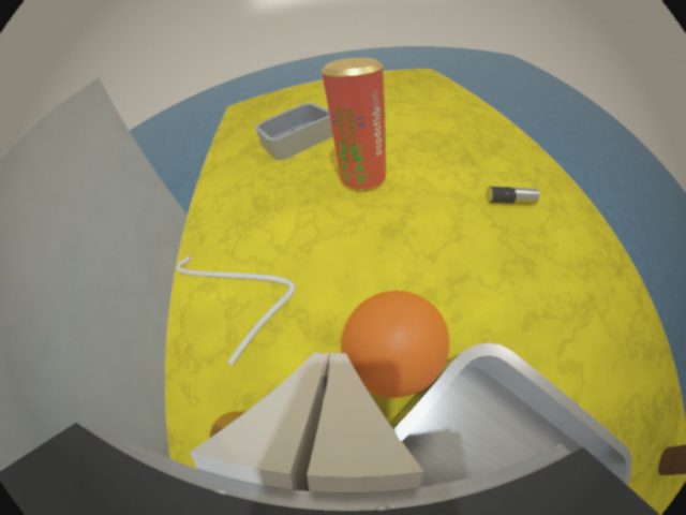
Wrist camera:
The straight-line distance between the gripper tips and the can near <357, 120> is 18.8 cm.
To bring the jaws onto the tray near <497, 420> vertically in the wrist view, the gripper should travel 5.7 cm down.
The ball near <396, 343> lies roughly 4.0 cm from the fingertips.
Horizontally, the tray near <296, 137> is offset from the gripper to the left.
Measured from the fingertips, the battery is 24.4 cm away.
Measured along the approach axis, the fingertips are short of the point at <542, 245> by 7.9 cm.
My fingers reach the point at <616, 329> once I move 28.1 cm right, 1.4 cm down and 1.2 cm forward.
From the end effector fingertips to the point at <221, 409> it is 11.3 cm.
